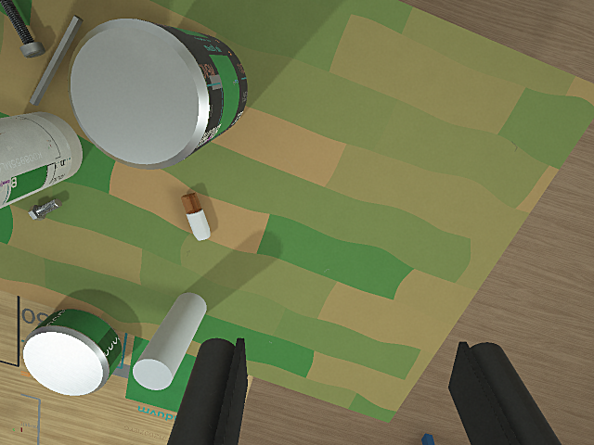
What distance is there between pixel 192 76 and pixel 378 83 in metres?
0.15

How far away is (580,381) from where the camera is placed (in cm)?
139.6

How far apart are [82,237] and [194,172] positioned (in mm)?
128

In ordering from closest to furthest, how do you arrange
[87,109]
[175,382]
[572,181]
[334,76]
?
1. [87,109]
2. [334,76]
3. [175,382]
4. [572,181]

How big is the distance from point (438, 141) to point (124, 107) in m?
0.22

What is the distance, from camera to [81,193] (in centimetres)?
33.9

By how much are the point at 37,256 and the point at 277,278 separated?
229 mm

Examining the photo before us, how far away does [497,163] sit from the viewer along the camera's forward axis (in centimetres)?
30.2

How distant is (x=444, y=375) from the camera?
143.3 cm

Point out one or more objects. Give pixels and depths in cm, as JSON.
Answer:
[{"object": "cylinder", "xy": [170, 343], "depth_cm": 30.6}, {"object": "can", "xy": [153, 91], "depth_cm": 19.3}, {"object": "bolt", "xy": [44, 209], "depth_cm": 33.6}, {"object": "plug", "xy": [196, 216], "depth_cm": 32.6}]

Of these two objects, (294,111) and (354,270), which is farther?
(354,270)

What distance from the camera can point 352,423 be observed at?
5.113 ft

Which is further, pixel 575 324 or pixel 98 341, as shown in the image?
pixel 575 324

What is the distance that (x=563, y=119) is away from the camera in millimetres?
286

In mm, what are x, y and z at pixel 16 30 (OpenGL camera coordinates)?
(-203, 139, -281)

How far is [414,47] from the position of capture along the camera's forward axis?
0.28 metres

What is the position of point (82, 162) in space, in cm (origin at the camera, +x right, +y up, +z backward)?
(-18.1, 5.1, -32.8)

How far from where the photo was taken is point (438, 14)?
99.1 cm
